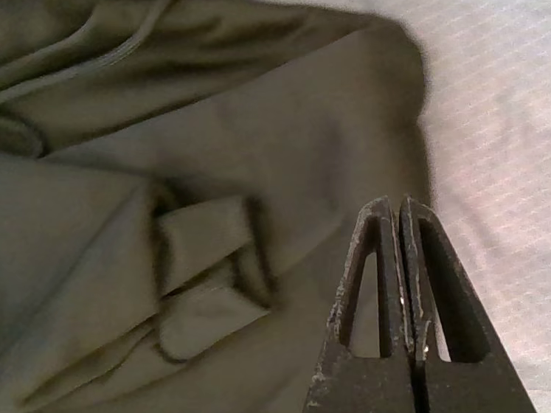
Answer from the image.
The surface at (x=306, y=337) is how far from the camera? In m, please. The surface at (x=306, y=337) sits about 0.254 m away.
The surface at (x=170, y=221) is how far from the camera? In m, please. The surface at (x=170, y=221) sits about 0.249 m away.
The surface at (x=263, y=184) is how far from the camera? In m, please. The surface at (x=263, y=184) sits about 0.249 m away.
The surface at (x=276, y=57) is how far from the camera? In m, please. The surface at (x=276, y=57) sits about 0.252 m away.
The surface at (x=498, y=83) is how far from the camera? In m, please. The surface at (x=498, y=83) sits about 0.246 m away.
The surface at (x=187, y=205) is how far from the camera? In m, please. The surface at (x=187, y=205) sits about 0.267 m away.
